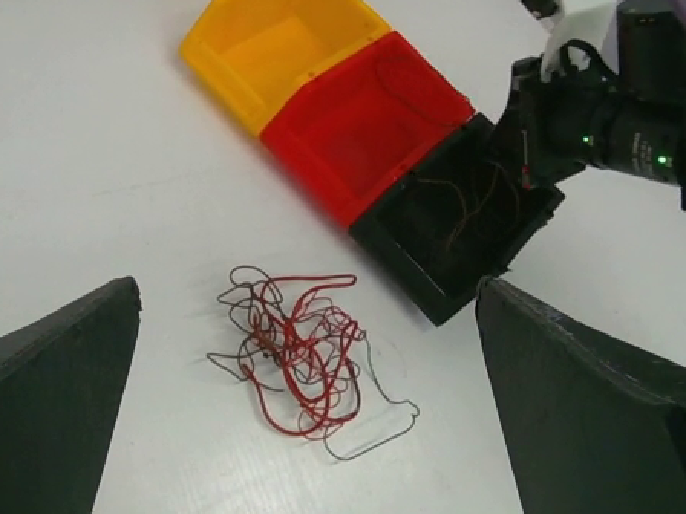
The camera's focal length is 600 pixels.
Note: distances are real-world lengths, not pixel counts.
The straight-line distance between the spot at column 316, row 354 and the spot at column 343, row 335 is 34 mm.
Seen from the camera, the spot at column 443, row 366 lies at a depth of 559 mm.
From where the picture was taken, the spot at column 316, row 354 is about 513 mm away.
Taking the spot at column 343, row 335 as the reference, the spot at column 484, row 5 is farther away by 263 mm.
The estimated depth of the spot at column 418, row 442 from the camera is 521 mm.
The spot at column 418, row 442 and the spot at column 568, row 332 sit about 440 mm from each other.
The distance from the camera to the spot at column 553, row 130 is 447 mm.
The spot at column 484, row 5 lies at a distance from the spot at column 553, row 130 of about 429 mm.
